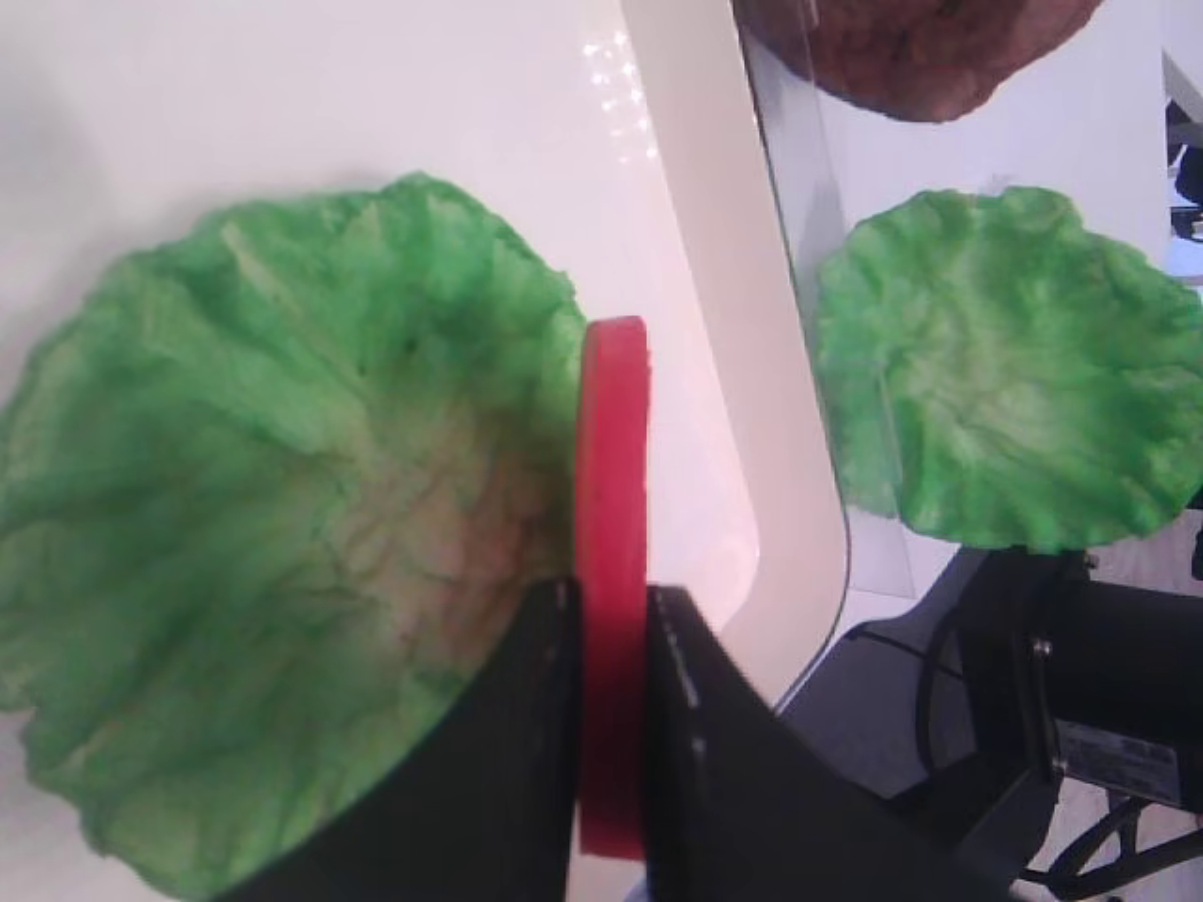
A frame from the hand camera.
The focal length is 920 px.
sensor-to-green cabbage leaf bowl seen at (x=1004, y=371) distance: 11 in
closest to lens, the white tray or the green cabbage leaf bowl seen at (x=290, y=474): the green cabbage leaf bowl
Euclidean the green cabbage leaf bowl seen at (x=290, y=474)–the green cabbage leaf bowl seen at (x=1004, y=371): 9 in
